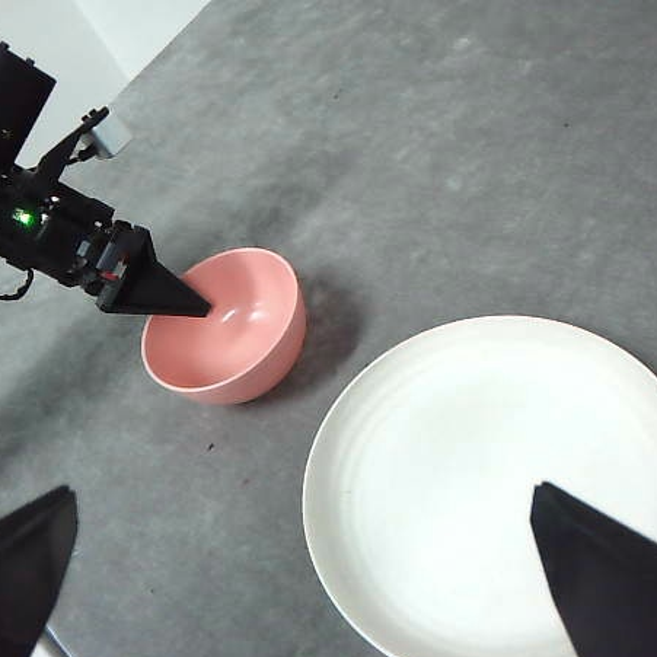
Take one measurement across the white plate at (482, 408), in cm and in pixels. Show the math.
Real span: about 19.9 cm
Edges: (361, 634), (632, 359)
Span in pixels = sqrt((632 - 361)^2 + (634 - 359)^2) = 386 px
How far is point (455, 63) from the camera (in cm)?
59.3
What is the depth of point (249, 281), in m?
0.488
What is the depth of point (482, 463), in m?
0.366
